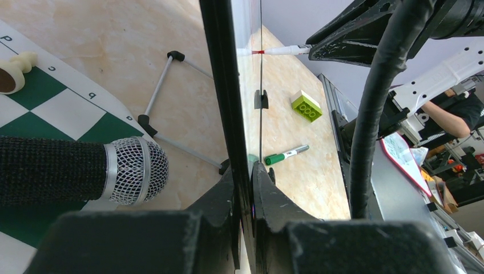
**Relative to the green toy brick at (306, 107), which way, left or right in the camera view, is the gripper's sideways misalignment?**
left

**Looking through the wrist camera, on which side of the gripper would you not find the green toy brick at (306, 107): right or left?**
left

